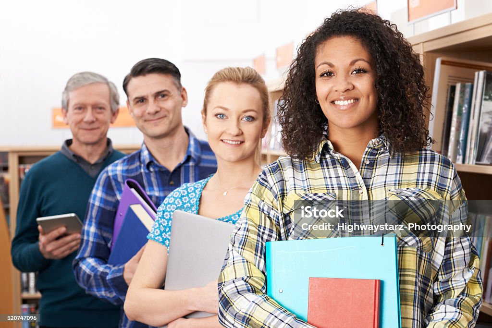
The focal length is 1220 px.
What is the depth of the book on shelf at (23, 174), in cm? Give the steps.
Opposite edges: (33, 164), (19, 183)
Physical size: about 9.1 cm
Size in pixels = sqrt((33 - 19)^2 + (183 - 164)^2) = 24 px
Distance from the camera = focal length * physical size / size in pixels = 1220 * 9.1 / 24 = 462.6 cm
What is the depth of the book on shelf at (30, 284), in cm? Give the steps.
Opposite edges: (30, 272), (30, 294)
Physical size: about 8.4 cm
Size in pixels = 294 - 272 = 22 px
Distance from the camera = focal length * physical size / size in pixels = 1220 * 8.4 / 22 = 465.8 cm
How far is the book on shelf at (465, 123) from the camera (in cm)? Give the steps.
Opposite edges: (468, 82), (459, 163)
Physical size: about 17.8 cm
Size in pixels = sqrt((468 - 459)^2 + (163 - 82)^2) = 81 px
Distance from the camera = focal length * physical size / size in pixels = 1220 * 17.8 / 81 = 268.1 cm
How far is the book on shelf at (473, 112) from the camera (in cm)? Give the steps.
Opposite edges: (479, 71), (469, 164)
Physical size: about 20.6 cm
Size in pixels = sqrt((479 - 469)^2 + (164 - 71)^2) = 94 px
Distance from the camera = focal length * physical size / size in pixels = 1220 * 20.6 / 94 = 267.4 cm
